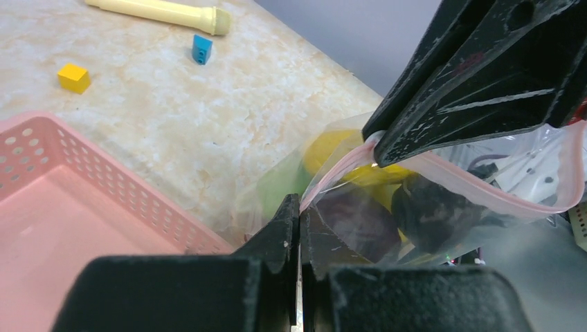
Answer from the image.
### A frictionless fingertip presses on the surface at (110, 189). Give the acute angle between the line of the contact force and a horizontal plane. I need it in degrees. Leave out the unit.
5

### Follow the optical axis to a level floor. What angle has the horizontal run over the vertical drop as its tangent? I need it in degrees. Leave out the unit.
39

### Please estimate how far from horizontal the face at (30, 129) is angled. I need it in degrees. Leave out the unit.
82

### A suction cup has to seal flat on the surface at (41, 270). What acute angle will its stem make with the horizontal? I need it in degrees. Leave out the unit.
89

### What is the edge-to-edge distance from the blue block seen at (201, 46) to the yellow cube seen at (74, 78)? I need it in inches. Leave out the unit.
6.4

